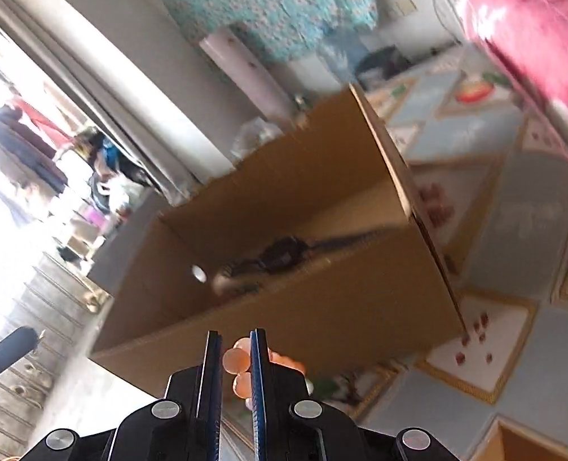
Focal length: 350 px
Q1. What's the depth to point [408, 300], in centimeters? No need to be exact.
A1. 18cm, roughly.

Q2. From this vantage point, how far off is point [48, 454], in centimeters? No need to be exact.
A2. Approximately 5cm.

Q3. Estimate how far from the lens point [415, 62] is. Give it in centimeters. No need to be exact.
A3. Depth: 171cm.

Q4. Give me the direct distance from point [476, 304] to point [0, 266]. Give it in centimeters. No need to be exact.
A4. Somewhere around 265cm.

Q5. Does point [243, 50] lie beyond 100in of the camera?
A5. No

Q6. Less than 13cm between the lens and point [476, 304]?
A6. No

